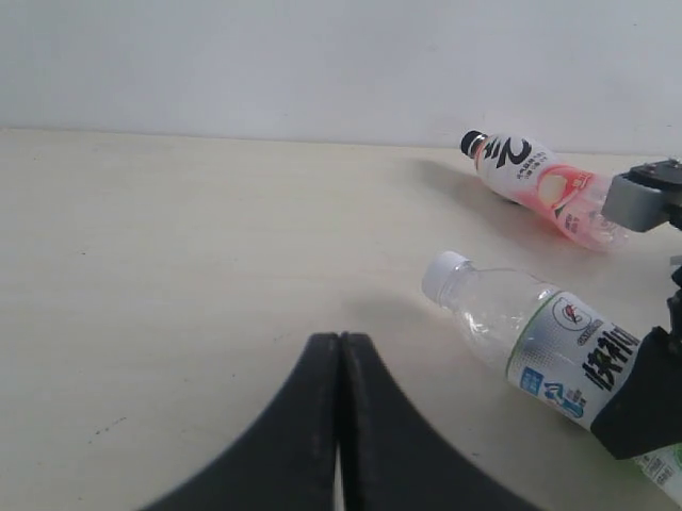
Of the two, the pinkish black-capped bottle located at (533, 179) and the spot at (577, 287), the one nearest the camera is the spot at (577, 287).
Of the spot at (304, 120) and the spot at (126, 349), the camera is farther from the spot at (304, 120).
Of the spot at (373, 318) and the spot at (295, 414), the shallower in depth is the spot at (295, 414).
By my estimate, the spot at (645, 103) is 26.5 inches from the camera.
The range from the camera to the spot at (62, 113) is 25.0 inches.
Taking depth into account, the spot at (304, 120) and the pinkish black-capped bottle located at (533, 179) are 11.3 inches apart.
